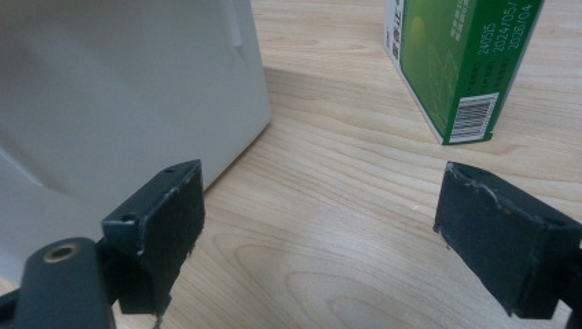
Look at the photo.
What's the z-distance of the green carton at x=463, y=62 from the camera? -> 13.9cm
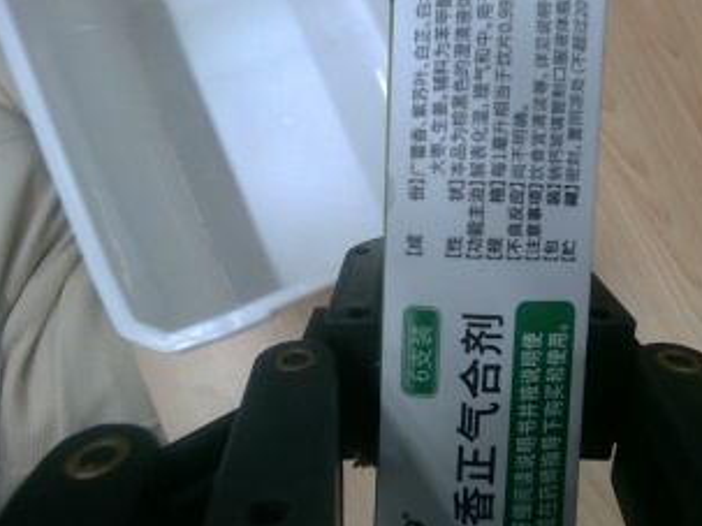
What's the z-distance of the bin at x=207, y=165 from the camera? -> 32.8cm
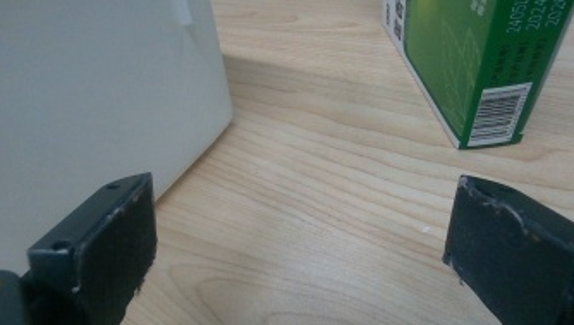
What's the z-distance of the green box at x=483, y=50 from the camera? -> 14.5cm
